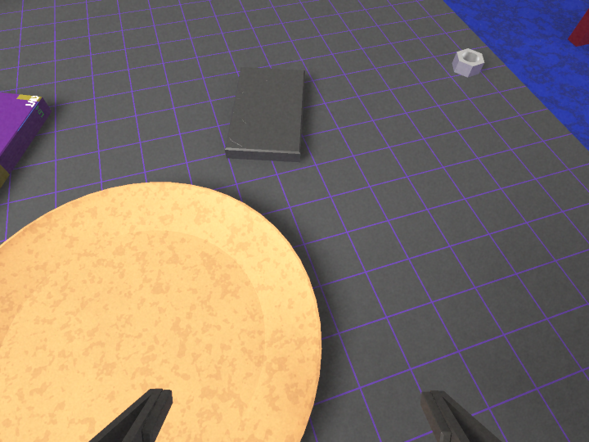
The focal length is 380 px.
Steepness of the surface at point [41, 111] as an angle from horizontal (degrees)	90 deg
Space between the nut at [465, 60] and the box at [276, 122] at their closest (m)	0.10 m
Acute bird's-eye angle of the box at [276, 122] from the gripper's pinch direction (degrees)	88 deg
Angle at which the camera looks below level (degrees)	58 deg
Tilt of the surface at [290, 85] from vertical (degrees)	90 deg
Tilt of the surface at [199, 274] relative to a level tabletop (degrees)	0 deg
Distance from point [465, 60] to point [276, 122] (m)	0.13 m
